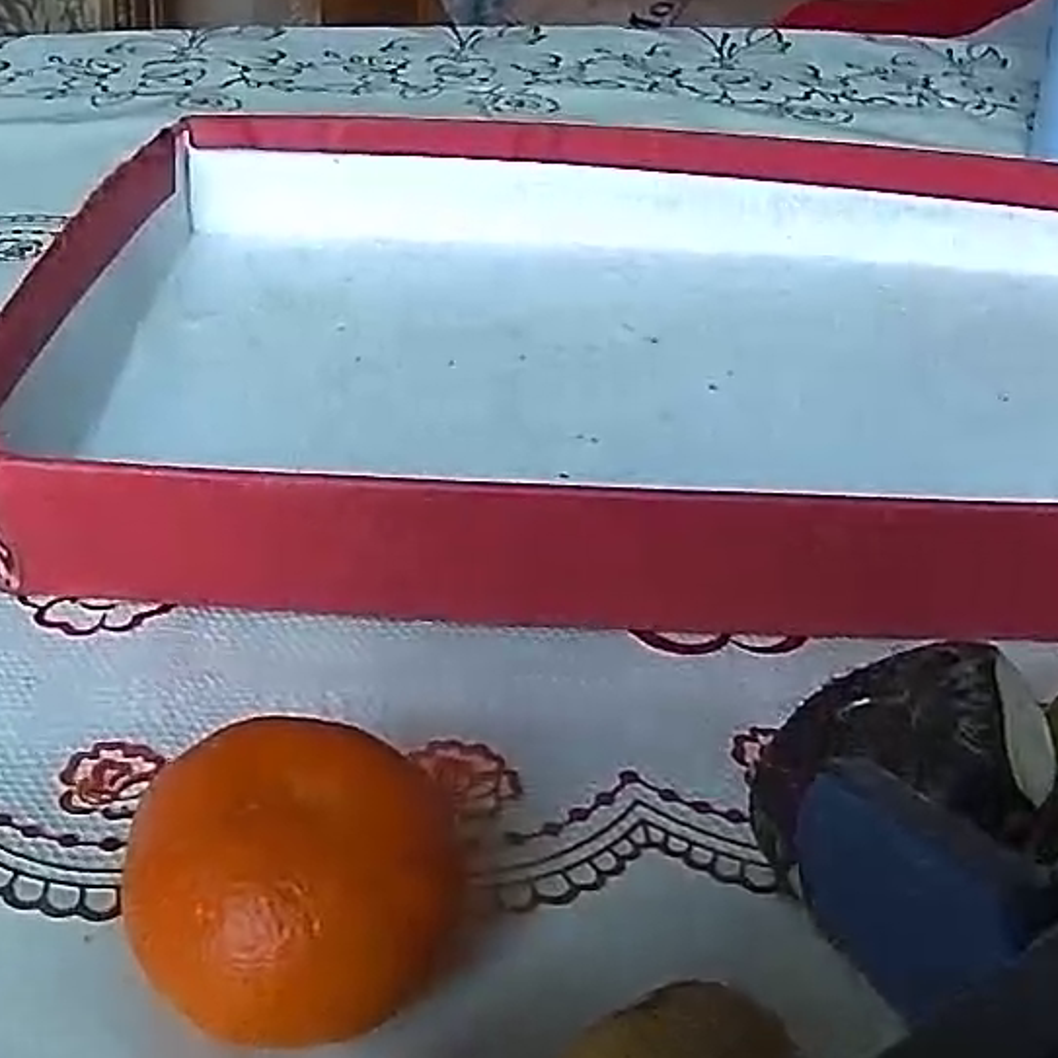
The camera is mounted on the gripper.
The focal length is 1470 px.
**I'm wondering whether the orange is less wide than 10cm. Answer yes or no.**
yes

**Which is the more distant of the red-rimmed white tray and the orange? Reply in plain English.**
The red-rimmed white tray sits farther back.

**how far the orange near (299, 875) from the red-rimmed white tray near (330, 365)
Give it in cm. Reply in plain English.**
19.5cm

